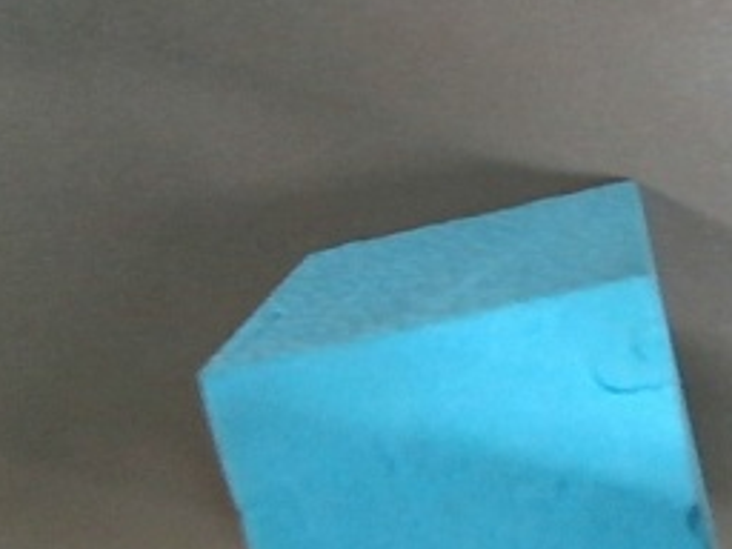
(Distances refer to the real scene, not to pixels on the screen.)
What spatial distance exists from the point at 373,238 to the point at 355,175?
0.011m

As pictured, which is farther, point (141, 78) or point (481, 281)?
point (141, 78)

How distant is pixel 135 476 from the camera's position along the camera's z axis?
21.3 centimetres

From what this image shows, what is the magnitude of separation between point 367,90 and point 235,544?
8.7cm

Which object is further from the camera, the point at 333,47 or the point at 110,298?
the point at 110,298

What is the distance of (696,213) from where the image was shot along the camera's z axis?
0.587 ft

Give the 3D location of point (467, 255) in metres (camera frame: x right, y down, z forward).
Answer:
(0.015, -0.003, 0.159)

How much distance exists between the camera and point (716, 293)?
7.15 inches

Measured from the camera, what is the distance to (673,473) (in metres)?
0.126

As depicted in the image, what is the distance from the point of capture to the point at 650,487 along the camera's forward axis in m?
0.127

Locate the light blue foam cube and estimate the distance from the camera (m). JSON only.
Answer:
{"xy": [478, 476], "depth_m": 0.132}

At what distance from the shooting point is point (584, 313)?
12.5 centimetres

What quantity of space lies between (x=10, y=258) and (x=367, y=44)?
7.5cm

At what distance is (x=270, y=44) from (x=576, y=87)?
0.169 feet

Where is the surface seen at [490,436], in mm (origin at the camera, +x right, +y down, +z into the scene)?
(15, 19, 130)

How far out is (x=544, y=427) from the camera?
12.9 cm

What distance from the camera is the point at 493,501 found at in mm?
132

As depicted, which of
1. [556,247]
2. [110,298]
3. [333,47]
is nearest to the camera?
[556,247]
